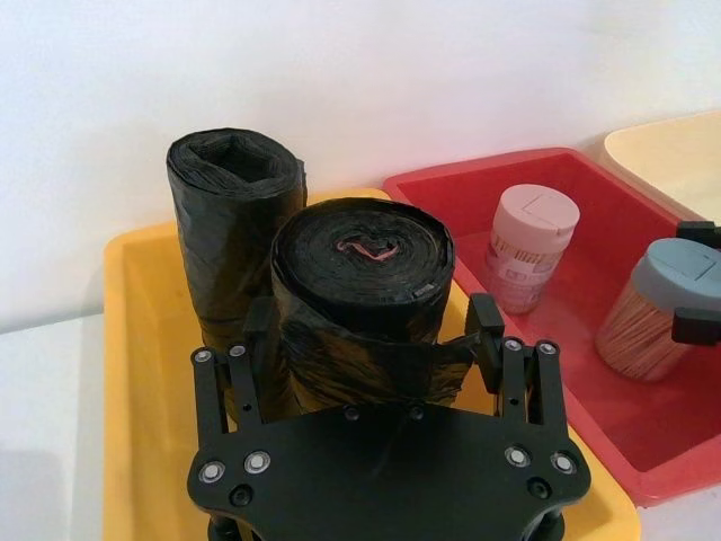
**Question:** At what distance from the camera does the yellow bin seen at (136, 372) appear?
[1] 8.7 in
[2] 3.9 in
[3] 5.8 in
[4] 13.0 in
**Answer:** [1] 8.7 in

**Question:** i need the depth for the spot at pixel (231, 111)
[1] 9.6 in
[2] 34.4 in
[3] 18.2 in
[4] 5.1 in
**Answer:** [1] 9.6 in

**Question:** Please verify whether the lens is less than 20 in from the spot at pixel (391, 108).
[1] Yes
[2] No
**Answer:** [1] Yes

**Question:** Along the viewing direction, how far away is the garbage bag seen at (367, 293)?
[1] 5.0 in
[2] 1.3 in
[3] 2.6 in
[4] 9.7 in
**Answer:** [1] 5.0 in

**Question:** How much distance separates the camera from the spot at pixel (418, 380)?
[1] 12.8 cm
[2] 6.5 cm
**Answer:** [1] 12.8 cm

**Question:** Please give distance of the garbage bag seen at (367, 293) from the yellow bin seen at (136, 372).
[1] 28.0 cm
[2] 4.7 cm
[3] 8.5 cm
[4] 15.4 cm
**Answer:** [4] 15.4 cm

